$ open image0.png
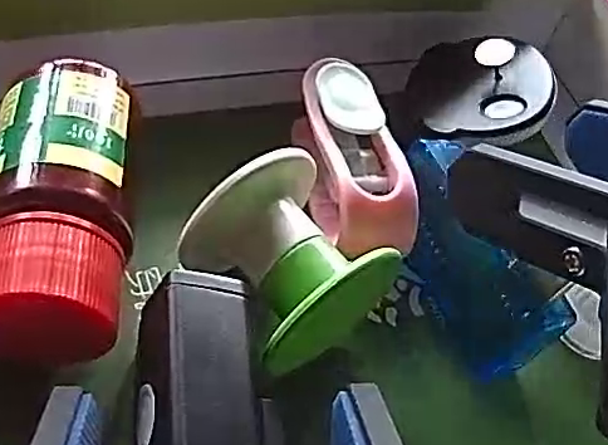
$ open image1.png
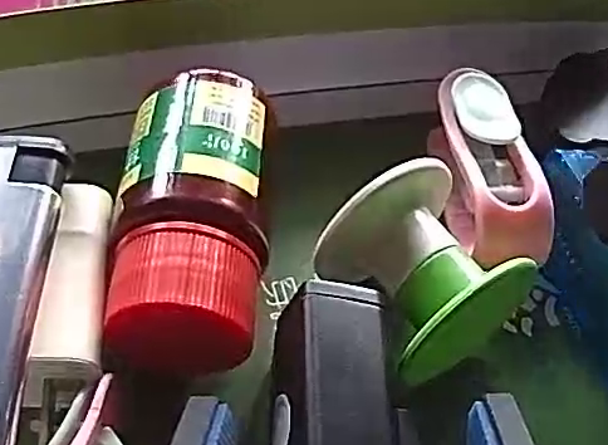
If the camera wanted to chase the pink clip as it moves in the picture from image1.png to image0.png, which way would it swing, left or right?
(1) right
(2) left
2
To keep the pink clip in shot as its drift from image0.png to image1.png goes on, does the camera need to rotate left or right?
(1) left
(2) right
2
